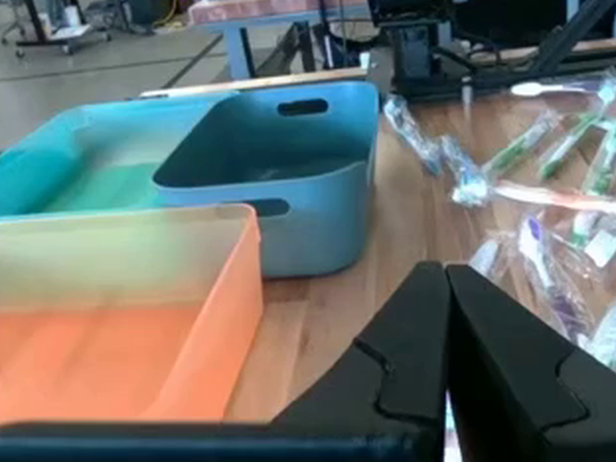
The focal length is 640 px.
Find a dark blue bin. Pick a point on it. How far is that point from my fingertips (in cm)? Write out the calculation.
Where the fingertips would meet: at (444, 305), depth ≈ 11.0 cm
Dark blue bin: at (277, 149), depth ≈ 57.7 cm
Forward = object depth - fingertip depth = 57.7 - 11.0 = 46.7 cm
Right of the fingertips ≈ -10.7 cm
Down from the fingertips ≈ -5.9 cm
Distance = √(forward² + right² + down²) = √(46.7² + (-10.7)² + (-5.9)²) = 48.3 cm
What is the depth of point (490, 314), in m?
0.08
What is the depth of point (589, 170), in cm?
52.4
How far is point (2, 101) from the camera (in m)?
4.40
